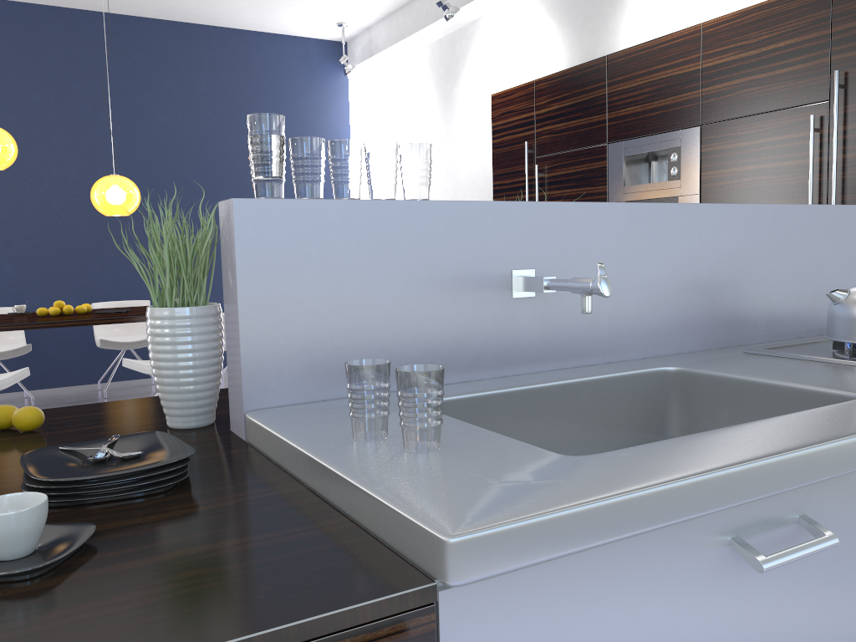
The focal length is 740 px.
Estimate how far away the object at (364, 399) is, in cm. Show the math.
Endpoints: (367, 359), (370, 440)
True size: about 12.6 cm
Apparent size = sqrt((370 - 367)^2 + (440 - 359)^2) = 81 px
Depth = focal length * true size / apparent size = 740 * 12.6 / 81 = 115.1 cm
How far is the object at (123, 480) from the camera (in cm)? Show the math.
Endpoints: (21, 485), (189, 469)
True size: about 25.9 cm
Apparent size = sqrt((189 - 21)^2 + (485 - 469)^2) = 169 px
Depth = focal length * true size / apparent size = 740 * 25.9 / 169 = 113.4 cm
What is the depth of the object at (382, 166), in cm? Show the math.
Endpoints: (380, 140), (380, 199)
True size: about 12.3 cm
Apparent size = 199 - 140 = 59 px
Depth = focal length * true size / apparent size = 740 * 12.3 / 59 = 154.3 cm
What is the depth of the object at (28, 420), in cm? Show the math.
Endpoints: (11, 419), (44, 418)
True size: about 6.6 cm
Apparent size = sqrt((44 - 11)^2 + (419 - 418)^2) = 33 px
Depth = focal length * true size / apparent size = 740 * 6.6 / 33 = 148.0 cm
